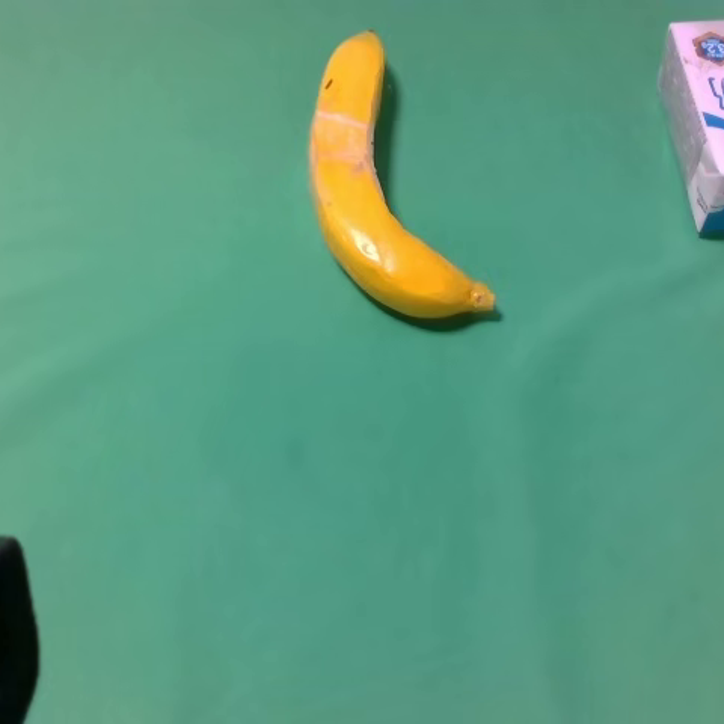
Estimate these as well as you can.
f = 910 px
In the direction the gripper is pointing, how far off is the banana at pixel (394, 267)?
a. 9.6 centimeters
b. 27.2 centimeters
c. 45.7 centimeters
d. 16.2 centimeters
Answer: b.
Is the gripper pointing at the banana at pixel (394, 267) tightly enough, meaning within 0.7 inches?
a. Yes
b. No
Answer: b.
